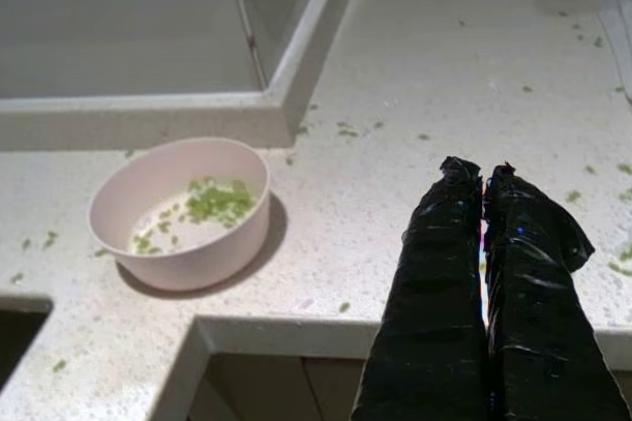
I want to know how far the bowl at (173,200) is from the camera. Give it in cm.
48.2 centimeters
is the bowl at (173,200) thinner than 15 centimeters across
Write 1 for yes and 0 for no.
1
